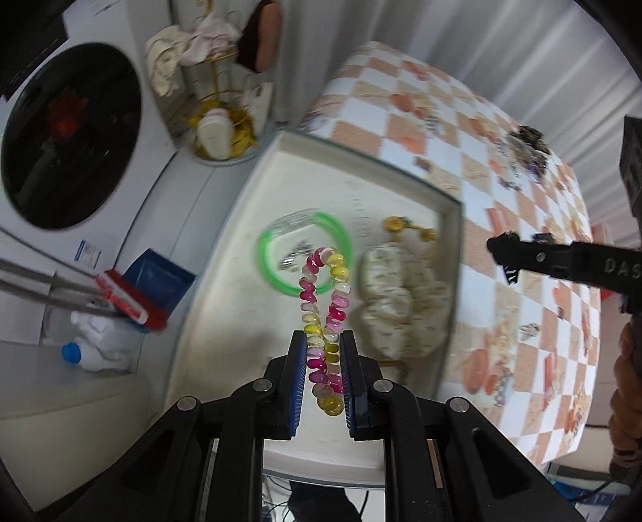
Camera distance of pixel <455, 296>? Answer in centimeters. 20.3 centimeters.
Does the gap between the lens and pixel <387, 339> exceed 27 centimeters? No.
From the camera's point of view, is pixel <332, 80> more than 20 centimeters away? Yes.
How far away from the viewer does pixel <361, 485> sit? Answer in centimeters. 14.8 centimeters.
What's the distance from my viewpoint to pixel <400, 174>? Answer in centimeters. 23.1 centimeters.
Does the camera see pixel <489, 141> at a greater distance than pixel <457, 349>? Yes.
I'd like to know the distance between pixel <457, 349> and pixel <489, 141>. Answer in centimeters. 39.2 centimeters.
